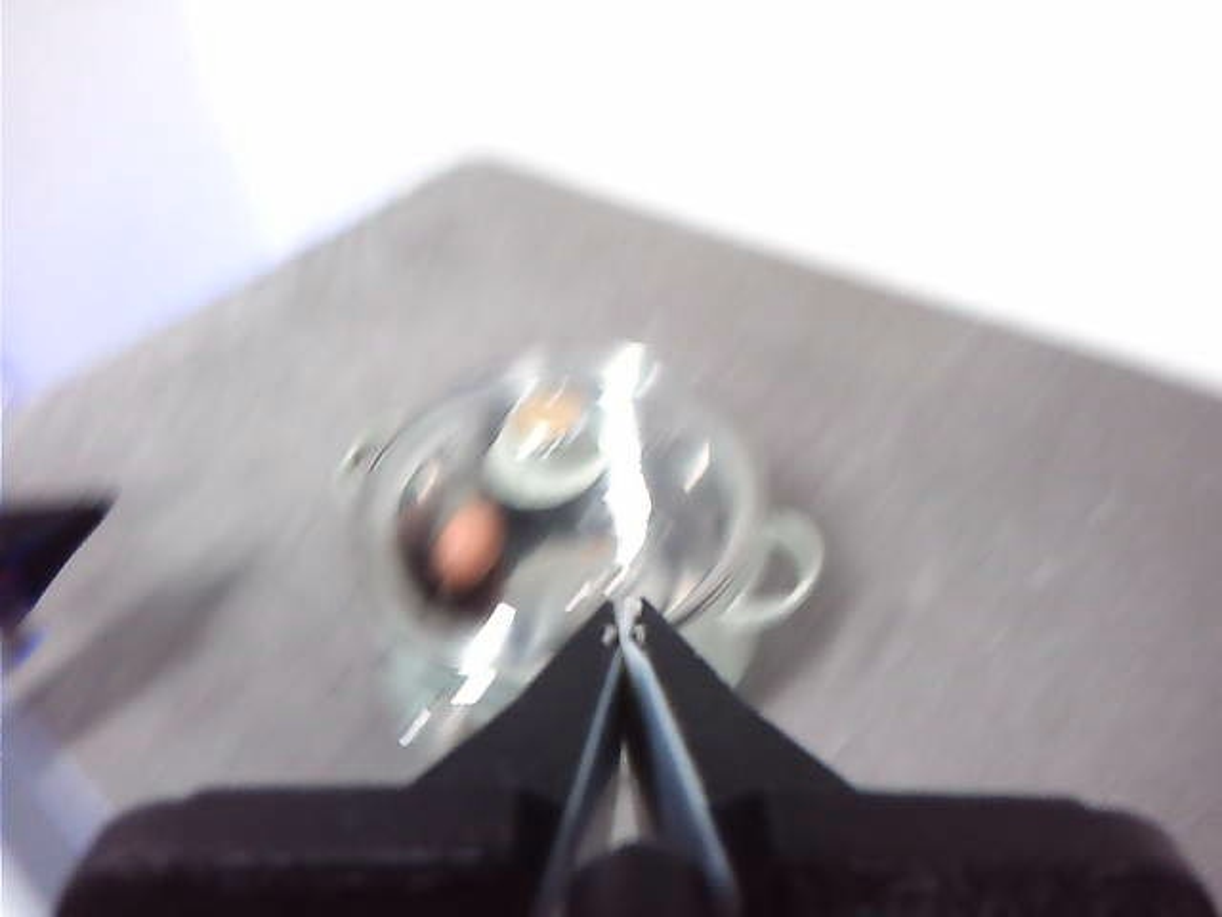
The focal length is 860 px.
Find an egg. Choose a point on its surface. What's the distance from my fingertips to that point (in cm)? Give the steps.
Where the fingertips would meet: pixel (625, 622), depth ~ 13.4 cm
Egg: pixel (468, 545), depth ~ 54.0 cm
Ahead = object depth - fingertip depth = 54.0 - 13.4 = 40.6 cm
Right of the fingertips ~ -9.9 cm
Down from the fingertips ~ 3.0 cm
Total distance = sqrt(ahead**2 + right**2 + down**2) = sqrt(40.6**2 + (-9.9)**2 + 3.0**2) = 41.9 cm
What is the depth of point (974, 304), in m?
0.817
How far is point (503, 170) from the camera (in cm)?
105.5
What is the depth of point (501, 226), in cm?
96.7
